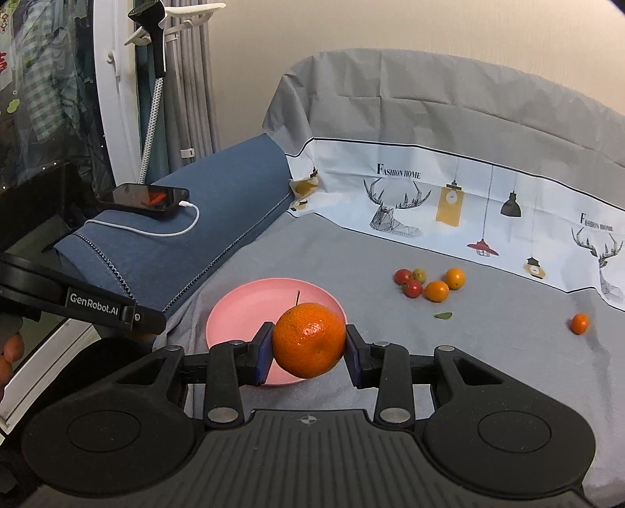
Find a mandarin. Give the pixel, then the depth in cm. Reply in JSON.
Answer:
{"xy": [309, 339], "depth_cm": 12.0}

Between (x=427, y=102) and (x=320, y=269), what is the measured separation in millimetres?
494

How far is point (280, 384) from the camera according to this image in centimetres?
33.1

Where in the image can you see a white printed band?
(469, 211)

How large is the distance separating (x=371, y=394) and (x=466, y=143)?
0.61 m

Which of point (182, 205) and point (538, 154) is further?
point (538, 154)

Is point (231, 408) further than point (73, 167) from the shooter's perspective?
No

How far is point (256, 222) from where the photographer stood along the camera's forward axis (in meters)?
0.61

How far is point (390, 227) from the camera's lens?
2.170 ft

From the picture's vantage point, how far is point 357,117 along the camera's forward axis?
68.7 centimetres

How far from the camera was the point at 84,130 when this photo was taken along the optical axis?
4.056 feet

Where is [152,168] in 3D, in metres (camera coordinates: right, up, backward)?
(-0.529, 0.315, -0.841)

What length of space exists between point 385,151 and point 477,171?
245 millimetres

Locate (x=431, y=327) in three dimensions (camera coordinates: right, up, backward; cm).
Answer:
(18.8, -10.1, -42.1)

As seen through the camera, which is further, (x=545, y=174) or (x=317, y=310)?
(x=545, y=174)

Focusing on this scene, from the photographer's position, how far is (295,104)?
27.70 inches

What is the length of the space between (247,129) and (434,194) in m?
0.75

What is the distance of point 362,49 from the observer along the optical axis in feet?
2.07

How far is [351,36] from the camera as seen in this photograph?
0.69 metres
